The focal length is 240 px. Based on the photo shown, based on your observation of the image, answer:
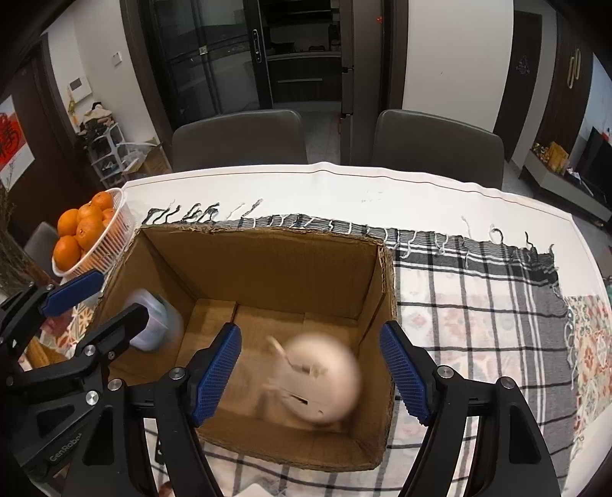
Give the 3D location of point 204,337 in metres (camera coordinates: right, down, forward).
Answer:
(-0.134, 0.093, 0.268)

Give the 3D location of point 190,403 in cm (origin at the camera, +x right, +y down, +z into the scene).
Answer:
(-4.0, 4.7, 6.2)

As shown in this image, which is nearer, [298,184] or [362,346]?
[362,346]

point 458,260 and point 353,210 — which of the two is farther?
point 353,210

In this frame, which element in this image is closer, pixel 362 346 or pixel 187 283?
pixel 362 346

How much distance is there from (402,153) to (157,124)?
5.202ft

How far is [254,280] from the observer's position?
0.762 feet

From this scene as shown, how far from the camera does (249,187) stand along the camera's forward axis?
45.0cm

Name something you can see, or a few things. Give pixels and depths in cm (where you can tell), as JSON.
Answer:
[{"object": "counter", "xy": [344, 184], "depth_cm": 43.6}, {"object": "pink round toy", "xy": [323, 382]}, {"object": "checked cloth", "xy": [478, 306], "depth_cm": 27.1}]

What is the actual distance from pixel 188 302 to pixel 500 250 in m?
0.51

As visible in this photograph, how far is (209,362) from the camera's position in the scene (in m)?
0.08

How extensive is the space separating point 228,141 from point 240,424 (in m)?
0.56

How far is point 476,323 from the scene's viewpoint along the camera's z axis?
25.8cm

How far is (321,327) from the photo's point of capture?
0.27m

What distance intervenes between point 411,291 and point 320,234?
0.19 m

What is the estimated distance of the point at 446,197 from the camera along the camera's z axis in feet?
1.33

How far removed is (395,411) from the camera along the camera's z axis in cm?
21.3

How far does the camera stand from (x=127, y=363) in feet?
0.54
